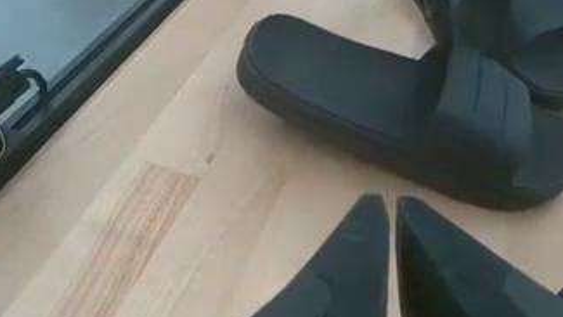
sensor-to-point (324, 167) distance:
36.5 cm
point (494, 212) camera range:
35.5 cm
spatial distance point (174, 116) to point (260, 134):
5.9 cm
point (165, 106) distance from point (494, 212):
22.9 cm
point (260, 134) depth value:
37.9 cm
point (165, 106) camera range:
38.8 cm
